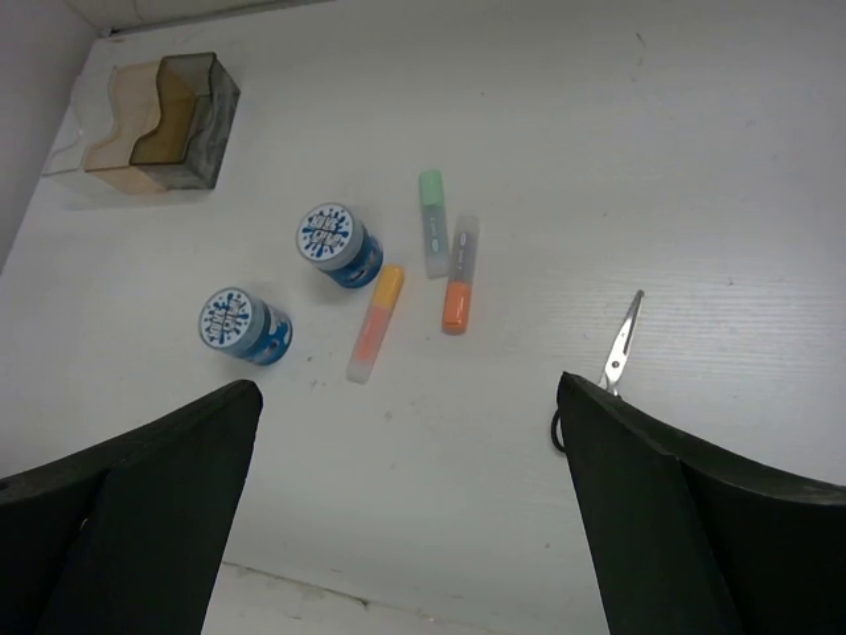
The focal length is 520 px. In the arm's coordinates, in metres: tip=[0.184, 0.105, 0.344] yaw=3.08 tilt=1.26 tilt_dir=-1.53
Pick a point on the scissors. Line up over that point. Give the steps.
Scissors: pixel (620, 344)
Spot straight below the gripper: (539, 476)
Gap right in the picture ≈ 0.080 m
Gap up in the picture ≈ 0.105 m
Picture right, in the arm's axes = (cos(yaw), sin(yaw)) = (cos(3.08), sin(3.08)) = (-0.998, 0.062)
Picture up, in the arm's axes = (-sin(yaw), cos(yaw)) = (-0.062, -0.998)
Move = gap right · picture right + gap up · picture up = 0.080 · (-0.998, 0.062) + 0.105 · (-0.062, -0.998) = (-0.086, -0.100) m
Target = tip + move = (0.184, 0.105) + (-0.086, -0.100) = (0.098, 0.005) m
Length of the move = √((-0.086)² + (-0.100)²) = 0.132 m
Lined up already (within 0.02 m)? 0.132 ≥ 0.02, so no
